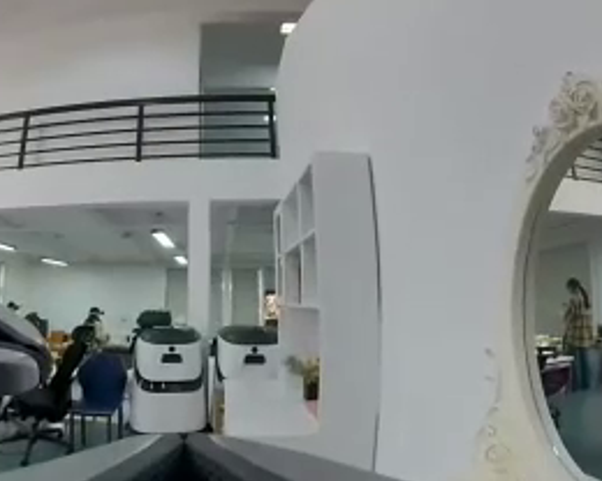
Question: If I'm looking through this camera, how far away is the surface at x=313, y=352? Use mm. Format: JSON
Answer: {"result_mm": 2030}

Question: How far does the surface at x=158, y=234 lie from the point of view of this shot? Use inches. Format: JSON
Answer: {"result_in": 189.4}

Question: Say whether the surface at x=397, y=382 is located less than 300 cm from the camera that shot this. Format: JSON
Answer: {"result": true}

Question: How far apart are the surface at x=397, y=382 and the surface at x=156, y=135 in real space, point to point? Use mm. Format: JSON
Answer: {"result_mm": 3647}

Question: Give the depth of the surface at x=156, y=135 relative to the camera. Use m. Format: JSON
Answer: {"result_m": 3.772}

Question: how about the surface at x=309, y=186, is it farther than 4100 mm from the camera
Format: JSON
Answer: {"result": false}

